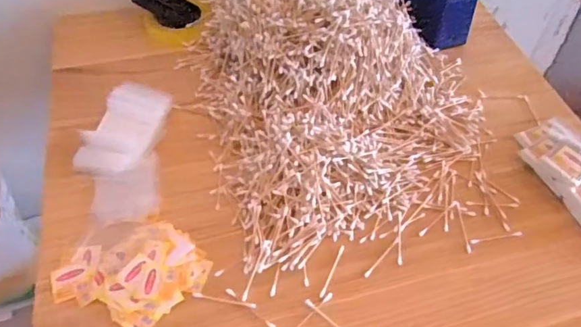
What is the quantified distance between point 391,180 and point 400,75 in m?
0.195

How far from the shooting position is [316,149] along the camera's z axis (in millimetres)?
651

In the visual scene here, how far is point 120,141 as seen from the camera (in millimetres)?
720

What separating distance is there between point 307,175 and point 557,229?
1.120 feet

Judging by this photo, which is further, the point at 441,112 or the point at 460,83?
the point at 460,83

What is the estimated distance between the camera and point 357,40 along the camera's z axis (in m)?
0.719

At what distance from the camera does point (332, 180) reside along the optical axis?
638 mm

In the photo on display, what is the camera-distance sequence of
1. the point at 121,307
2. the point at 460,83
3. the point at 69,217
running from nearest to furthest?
the point at 121,307
the point at 69,217
the point at 460,83

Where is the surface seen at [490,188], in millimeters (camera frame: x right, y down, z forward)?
(284, 35, 658)

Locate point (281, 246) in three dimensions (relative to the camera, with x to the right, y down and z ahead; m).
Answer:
(-0.010, 0.104, 0.606)

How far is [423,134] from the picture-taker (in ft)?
2.346

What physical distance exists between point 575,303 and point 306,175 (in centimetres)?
37.3

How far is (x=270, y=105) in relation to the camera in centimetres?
73.5

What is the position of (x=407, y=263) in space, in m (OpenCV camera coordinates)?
(0.148, 0.126, 0.595)

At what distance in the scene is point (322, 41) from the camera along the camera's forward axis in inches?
27.66

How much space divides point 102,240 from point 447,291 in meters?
0.437

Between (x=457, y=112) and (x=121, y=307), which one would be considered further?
(x=457, y=112)

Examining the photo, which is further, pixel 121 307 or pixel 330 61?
pixel 330 61

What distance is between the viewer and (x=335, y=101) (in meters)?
0.728

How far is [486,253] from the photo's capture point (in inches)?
23.70

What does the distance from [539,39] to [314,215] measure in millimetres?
950

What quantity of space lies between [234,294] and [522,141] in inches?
18.77

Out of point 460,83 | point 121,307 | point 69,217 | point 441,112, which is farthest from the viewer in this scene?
point 460,83
